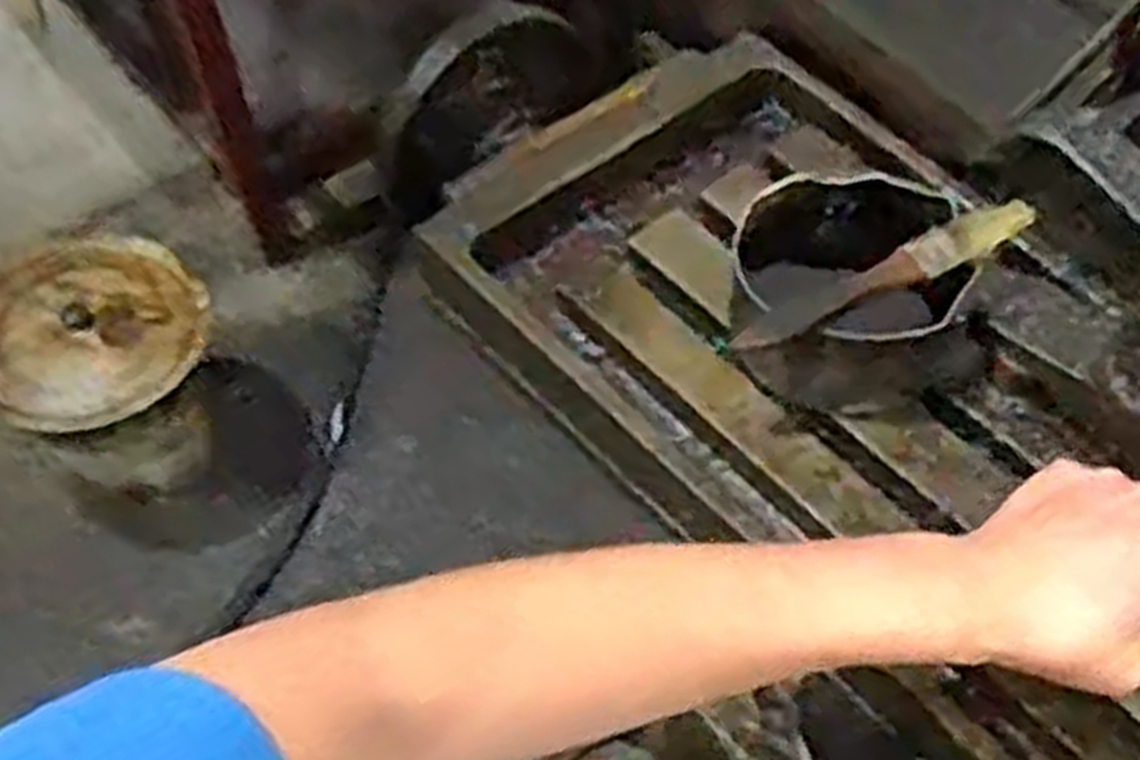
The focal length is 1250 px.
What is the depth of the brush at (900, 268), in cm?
55.7
